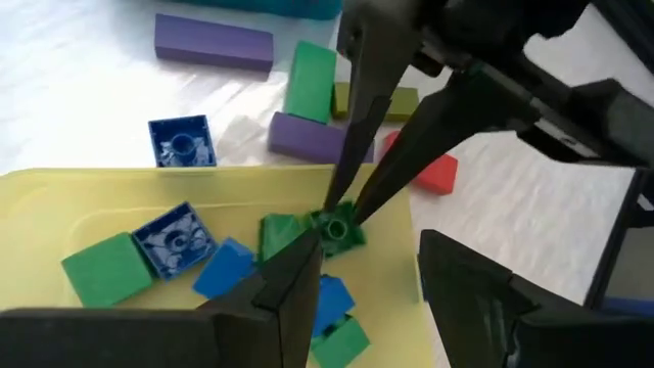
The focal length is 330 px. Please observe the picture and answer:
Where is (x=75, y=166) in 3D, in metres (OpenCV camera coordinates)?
(-0.147, -0.013, 0.189)

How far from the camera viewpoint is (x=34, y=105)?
18.8cm

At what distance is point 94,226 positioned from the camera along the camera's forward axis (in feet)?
0.607

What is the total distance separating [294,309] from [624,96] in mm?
131

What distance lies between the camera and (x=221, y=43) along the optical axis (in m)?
0.220

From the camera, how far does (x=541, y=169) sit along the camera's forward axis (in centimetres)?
32.4

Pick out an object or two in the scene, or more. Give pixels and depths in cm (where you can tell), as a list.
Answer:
- green bar [309,82]: 23.7 cm
- studded green block [347,237]: 21.1 cm
- yellow tray [93,189]
- green cube [100,268]: 15.5 cm
- purple bar [213,42]: 21.9 cm

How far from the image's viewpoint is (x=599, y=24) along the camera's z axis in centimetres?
41.9

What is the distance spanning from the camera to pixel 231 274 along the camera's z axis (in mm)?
174

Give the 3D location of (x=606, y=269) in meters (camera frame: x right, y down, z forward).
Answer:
(0.276, 0.081, 0.326)

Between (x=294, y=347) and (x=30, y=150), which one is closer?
(x=294, y=347)

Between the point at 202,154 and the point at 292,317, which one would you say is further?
the point at 202,154

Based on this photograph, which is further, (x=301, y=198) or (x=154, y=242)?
(x=301, y=198)

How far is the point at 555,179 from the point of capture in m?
0.328

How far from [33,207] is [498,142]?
0.337 metres

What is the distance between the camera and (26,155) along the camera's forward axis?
182mm

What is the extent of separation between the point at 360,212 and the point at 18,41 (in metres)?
0.223

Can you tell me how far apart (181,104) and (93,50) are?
0.198 feet
